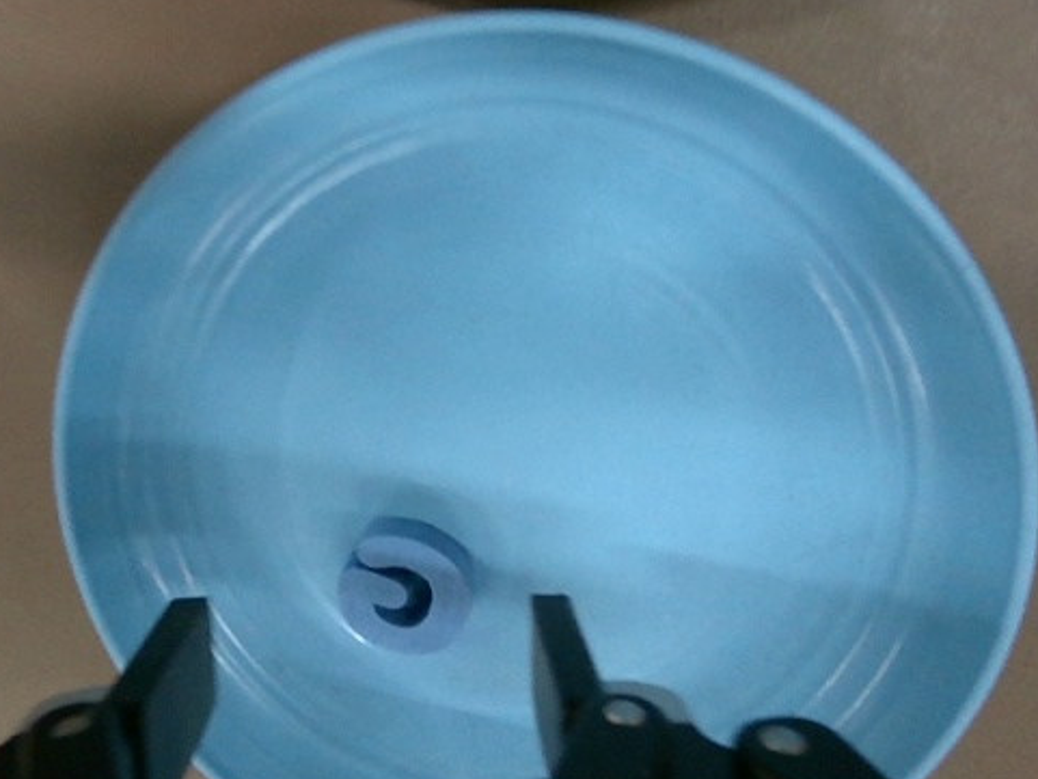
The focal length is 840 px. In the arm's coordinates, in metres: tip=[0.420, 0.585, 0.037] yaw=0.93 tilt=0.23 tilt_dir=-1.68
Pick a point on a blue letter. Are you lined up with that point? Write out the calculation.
Blue letter: pixel (404, 583)
Where the gripper would land: (405, 548)
Error right in the picture ≈ 0.000 m
Error up in the picture ≈ -0.010 m
Picture right, in the arm's axes = (cos(yaw), sin(yaw)) = (cos(0.93), sin(0.93)) = (0.598, 0.802)
Picture up, in the arm's axes = (-sin(yaw), cos(yaw)) = (-0.802, 0.598)
Move = error right * picture right + error up * picture up = 0.000 * (0.598, 0.802) + (-0.010) * (-0.802, 0.598) = (0.008, -0.006) m
Target = tip + move = (0.420, 0.585) + (0.008, -0.006) = (0.428, 0.579) m
Distance to move = sqrt(0.008^2 + (-0.006)^2) = 0.010 m
Lined up (within 0.02 m)? 0.010 < 0.02, so yes
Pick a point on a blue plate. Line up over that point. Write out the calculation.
Blue plate: pixel (769, 344)
Where the gripper would land: (405, 548)
Error right in the picture ≈ 0.079 m
Error up in the picture ≈ 0.050 m
Picture right, in the arm's axes = (cos(yaw), sin(yaw)) = (cos(0.93), sin(0.93)) = (0.598, 0.802)
Picture up, in the arm's axes = (-sin(yaw), cos(yaw)) = (-0.802, 0.598)
Move = error right * picture right + error up * picture up = 0.079 * (0.598, 0.802) + 0.050 * (-0.802, 0.598) = (0.007, 0.093) m
Target = tip + move = (0.420, 0.585) + (0.007, 0.093) = (0.427, 0.678) m
Distance to move = sqrt(0.007^2 + 0.093^2) = 0.093 m
Lined up to begin with (within 0.02 m)? 0.093 >= 0.02, so no
